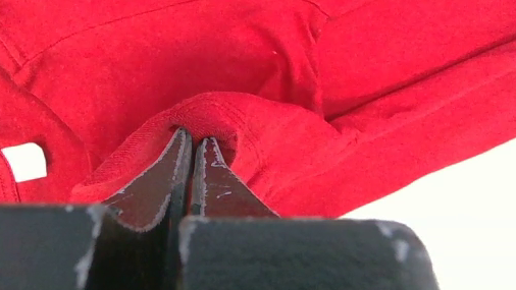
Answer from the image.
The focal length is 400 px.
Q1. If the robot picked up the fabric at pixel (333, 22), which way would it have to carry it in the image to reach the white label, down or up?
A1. Down

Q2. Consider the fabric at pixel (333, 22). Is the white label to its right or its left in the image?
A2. Left

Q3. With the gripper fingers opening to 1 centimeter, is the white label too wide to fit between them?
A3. Yes

